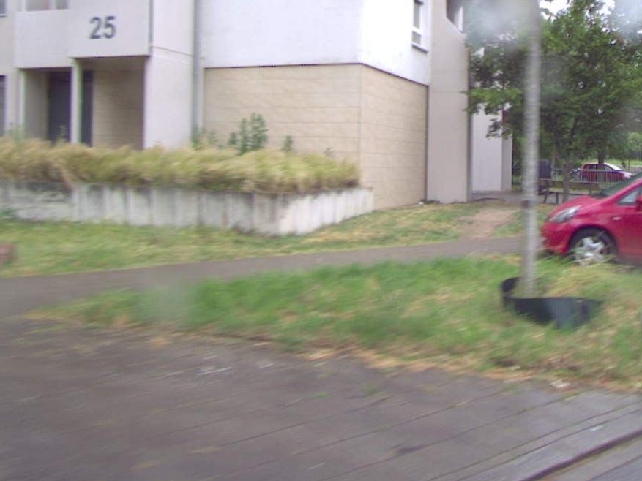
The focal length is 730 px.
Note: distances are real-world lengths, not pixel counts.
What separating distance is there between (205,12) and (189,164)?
5345 mm

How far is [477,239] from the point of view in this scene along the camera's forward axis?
12.0m

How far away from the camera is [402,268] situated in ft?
26.2

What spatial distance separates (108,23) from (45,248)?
6994 millimetres

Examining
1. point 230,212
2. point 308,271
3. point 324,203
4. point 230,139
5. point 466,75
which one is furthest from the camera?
point 466,75

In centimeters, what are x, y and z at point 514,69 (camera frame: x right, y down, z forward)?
(509, -430, 1838)

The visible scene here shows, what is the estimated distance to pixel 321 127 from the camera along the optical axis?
1544 cm

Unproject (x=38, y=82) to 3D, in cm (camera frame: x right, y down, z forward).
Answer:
(-690, -380, 1856)

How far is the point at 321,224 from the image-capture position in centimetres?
1291

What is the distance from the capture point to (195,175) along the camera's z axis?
489 inches

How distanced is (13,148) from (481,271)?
1085cm

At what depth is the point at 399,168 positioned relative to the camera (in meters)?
17.3

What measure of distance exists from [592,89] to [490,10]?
10.2 feet

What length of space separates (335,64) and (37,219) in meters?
6.37

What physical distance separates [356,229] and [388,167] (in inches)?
170

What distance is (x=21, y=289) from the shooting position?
7.50 m

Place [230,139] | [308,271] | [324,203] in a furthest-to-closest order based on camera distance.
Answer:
[230,139]
[324,203]
[308,271]

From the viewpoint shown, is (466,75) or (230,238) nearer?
(230,238)

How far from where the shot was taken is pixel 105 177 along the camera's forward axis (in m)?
13.3

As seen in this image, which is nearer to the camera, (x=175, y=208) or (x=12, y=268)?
(x=12, y=268)

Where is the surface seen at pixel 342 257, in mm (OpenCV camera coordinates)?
(295, 210, 9654)

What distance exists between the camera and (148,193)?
12740 millimetres

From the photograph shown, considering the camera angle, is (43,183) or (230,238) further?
(43,183)
